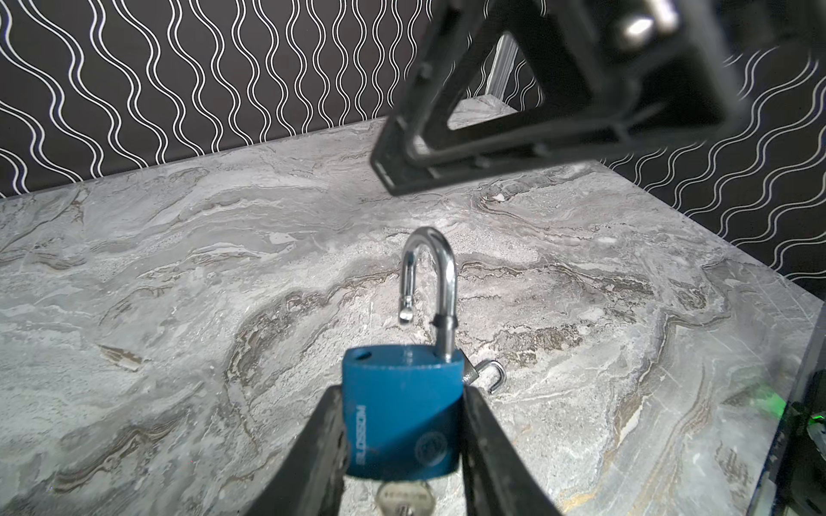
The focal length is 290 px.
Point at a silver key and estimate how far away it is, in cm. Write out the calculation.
Position in the image: (402, 499)
Edge pixels: (375, 498), (435, 498)
Size in pixels = 435 - 375 = 60 px
Physical size ~ 1.7 cm
Distance from the camera = focal length * physical size / size in pixels = 290 * 1.7 / 60 = 8.2 cm
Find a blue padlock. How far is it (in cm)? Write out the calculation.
Position in the image: (402, 388)
Edge pixels: (345, 353), (462, 355)
Size in pixels = sqrt((462 - 345)**2 + (355 - 353)**2) = 117 px
Physical size ~ 3.6 cm
Distance from the camera = focal length * physical size / size in pixels = 290 * 3.6 / 117 = 8.9 cm
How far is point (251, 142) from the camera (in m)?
0.548
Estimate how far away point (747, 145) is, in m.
0.472
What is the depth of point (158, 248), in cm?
35.7
